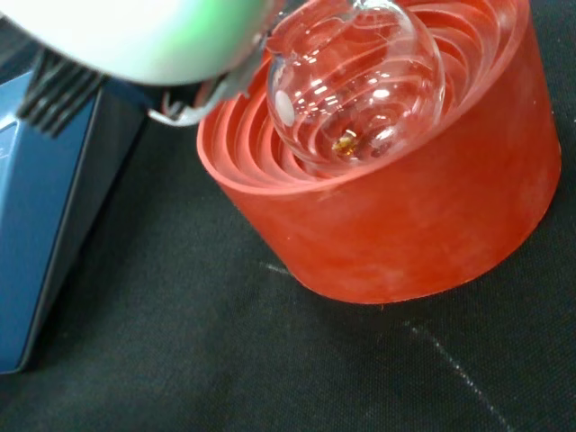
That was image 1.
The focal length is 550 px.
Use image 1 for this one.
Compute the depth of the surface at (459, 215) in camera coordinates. It's 5.1 inches away.
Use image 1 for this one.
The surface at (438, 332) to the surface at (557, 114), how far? The distance is about 3.1 inches.
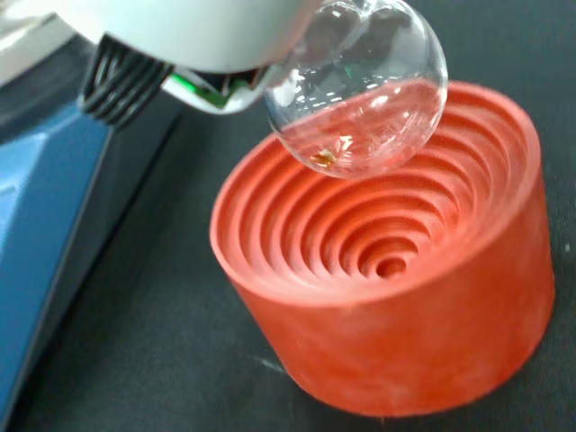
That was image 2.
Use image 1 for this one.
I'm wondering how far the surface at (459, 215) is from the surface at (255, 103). Looks like 3.0 inches.
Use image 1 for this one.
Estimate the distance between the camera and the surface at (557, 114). Close to 6.6 inches.
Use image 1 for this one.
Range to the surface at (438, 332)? 5.5 inches from the camera.
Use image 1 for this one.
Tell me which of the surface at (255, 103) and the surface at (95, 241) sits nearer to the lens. The surface at (255, 103) is in front.
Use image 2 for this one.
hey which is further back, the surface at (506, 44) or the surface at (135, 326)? The surface at (506, 44) is further away.
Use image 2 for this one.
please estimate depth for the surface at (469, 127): Around 6.5 inches.
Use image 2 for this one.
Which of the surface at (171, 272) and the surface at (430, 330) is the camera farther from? I think the surface at (171, 272).
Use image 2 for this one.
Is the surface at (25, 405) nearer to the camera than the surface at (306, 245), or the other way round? That's the surface at (306, 245).
